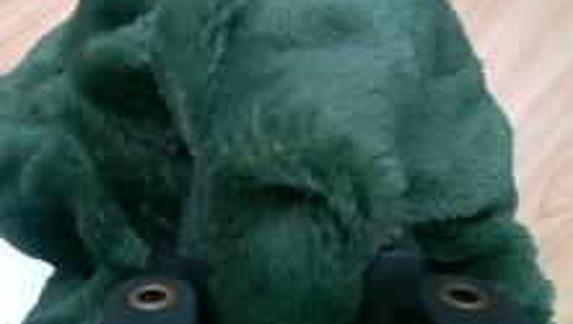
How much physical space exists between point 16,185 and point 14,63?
11.19 inches

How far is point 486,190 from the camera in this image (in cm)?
9.3

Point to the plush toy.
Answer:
(278, 164)

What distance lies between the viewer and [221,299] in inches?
2.93

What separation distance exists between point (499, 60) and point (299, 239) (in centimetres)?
34.8

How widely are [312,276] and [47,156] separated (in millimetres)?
74

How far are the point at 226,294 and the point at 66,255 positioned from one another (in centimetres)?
7.7

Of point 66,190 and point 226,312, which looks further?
point 66,190

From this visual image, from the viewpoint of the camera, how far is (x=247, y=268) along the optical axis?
2.84 inches

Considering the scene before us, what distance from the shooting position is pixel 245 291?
7.3 centimetres

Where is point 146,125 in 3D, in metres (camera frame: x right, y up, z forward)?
(-0.026, 0.007, 0.104)

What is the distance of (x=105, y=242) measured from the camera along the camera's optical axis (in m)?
0.108

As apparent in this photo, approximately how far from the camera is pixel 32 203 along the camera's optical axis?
0.124m

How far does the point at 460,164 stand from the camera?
0.092m

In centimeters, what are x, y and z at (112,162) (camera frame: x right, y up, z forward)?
(-3.4, 0.0, 10.7)

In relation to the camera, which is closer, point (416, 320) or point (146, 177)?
point (416, 320)

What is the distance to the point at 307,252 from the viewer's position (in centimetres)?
7.0

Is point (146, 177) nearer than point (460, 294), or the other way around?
point (460, 294)
